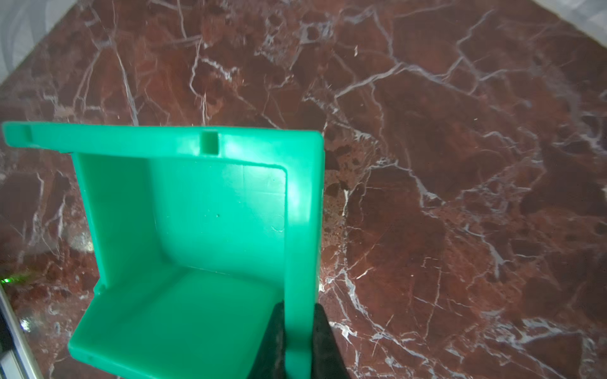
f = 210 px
Measure how far the point at column 406, row 345 and the point at column 475, row 50 are from each other.
A. 29.8 cm
B. 52.1 cm
Answer:
A
Measure how far the point at column 84, row 25 and the point at column 372, row 139 are from each other.
A. 29.6 cm
B. 46.5 cm
Answer:
B
Measure how far the point at column 400, row 91 and the point at column 517, row 125 are from each other.
A. 11.8 cm
B. 8.4 cm
C. 6.0 cm
Answer:
A
please estimate depth for the point at column 517, row 125
A. 9.9 cm
B. 21.5 cm
Answer:
B
